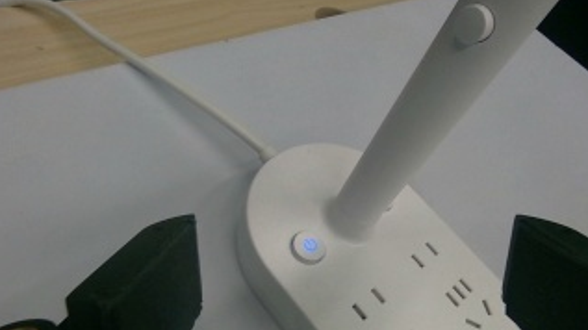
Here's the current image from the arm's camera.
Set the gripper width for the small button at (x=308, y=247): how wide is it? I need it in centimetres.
1.6 centimeters
